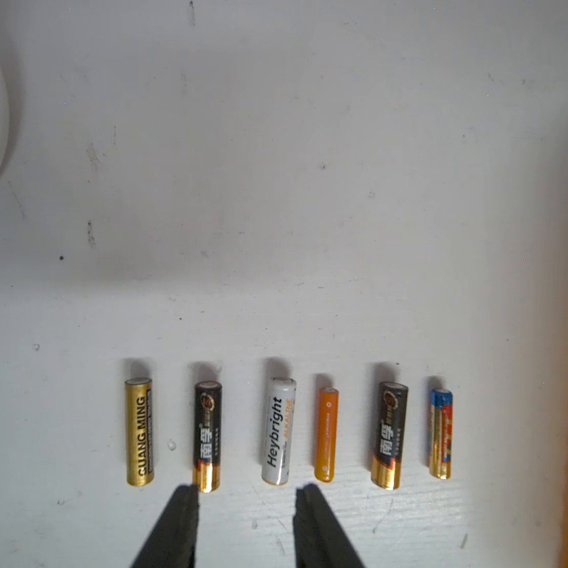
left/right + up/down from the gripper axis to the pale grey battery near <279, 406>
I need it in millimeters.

14 mm right, then 31 mm down.

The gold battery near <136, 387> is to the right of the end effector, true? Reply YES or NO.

NO.

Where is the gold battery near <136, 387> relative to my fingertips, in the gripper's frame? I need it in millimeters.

56 mm left, then 23 mm down, then 72 mm forward.

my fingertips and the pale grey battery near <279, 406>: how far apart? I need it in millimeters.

About 77 mm.

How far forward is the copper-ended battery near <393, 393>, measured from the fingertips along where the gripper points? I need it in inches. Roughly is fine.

About 3 in.

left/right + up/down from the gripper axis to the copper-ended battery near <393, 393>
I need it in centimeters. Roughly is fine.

7 cm right, then 3 cm down.

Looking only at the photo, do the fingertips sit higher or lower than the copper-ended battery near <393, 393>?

Lower.

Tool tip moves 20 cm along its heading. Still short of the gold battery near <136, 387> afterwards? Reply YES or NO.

NO.

